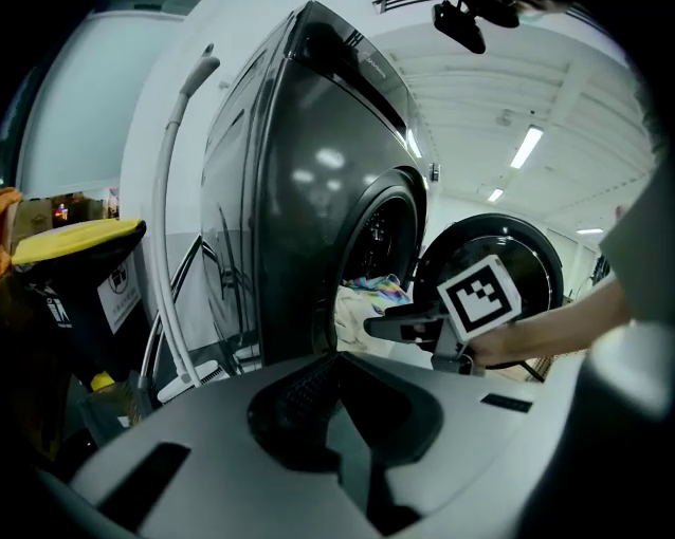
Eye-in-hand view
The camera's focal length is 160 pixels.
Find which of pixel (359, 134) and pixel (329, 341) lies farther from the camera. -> Pixel (329, 341).
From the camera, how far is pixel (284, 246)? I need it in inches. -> Roughly 4.9 inches.
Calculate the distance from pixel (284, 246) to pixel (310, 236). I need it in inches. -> Roughly 1.1 inches.
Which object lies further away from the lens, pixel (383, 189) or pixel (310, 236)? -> Pixel (383, 189).
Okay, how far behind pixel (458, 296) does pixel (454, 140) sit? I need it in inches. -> Roughly 80.1 inches.
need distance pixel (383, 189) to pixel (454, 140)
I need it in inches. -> Roughly 149.1 inches.
